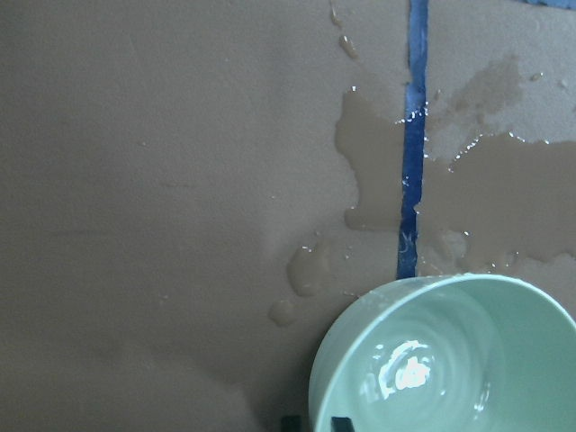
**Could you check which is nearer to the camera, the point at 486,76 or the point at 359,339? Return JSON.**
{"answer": "point at 359,339"}

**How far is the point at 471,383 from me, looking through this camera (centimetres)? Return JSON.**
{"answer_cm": 19.5}

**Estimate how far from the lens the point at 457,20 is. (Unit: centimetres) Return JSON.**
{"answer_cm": 18.7}

